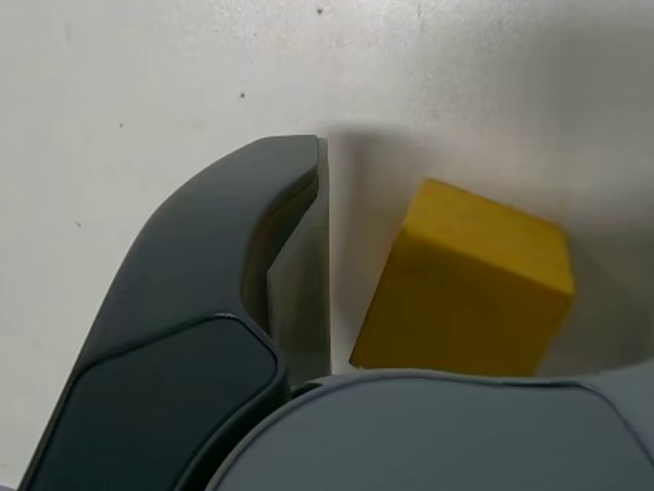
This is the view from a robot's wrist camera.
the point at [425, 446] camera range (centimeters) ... 5.9
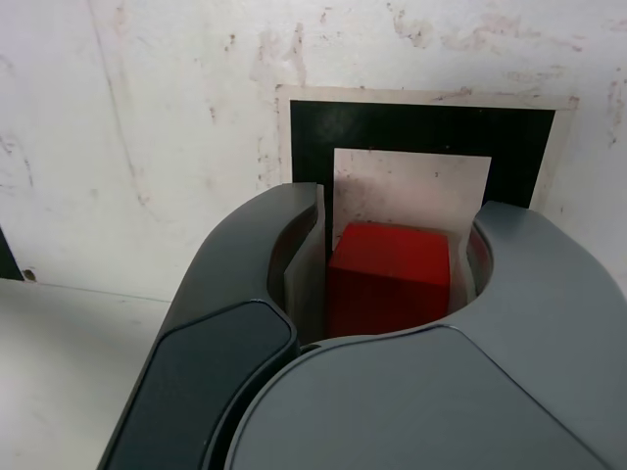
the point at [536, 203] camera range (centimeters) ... 15.1
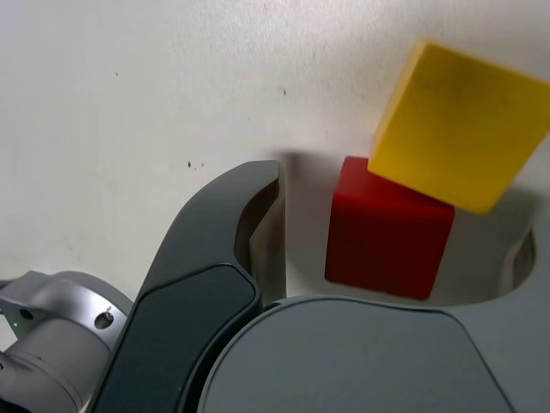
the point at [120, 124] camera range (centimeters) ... 17.4
